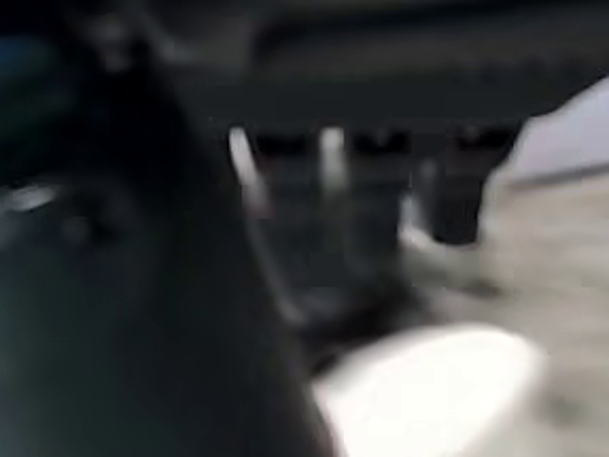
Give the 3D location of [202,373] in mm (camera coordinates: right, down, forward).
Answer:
(-10, 14, 62)

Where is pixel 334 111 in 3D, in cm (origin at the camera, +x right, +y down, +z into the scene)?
(0.3, -1.3, 7.3)

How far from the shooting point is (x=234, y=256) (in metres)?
0.07

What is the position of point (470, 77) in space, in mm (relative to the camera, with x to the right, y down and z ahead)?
(17, -16, 66)

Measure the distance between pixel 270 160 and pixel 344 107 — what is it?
47mm

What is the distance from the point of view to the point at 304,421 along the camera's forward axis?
0.235ft

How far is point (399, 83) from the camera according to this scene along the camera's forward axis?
66mm

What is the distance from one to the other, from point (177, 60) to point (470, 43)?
0.03m

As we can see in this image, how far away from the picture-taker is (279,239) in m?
0.12

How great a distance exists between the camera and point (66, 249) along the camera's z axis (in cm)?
5.6

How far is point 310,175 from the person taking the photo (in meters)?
0.12

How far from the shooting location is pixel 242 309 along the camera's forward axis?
65 mm

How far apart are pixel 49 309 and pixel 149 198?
1.3 centimetres

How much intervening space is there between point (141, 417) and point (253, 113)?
0.03 meters

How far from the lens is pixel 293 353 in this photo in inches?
2.87

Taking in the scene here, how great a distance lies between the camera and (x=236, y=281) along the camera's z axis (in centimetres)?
6.5

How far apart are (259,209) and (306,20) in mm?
60
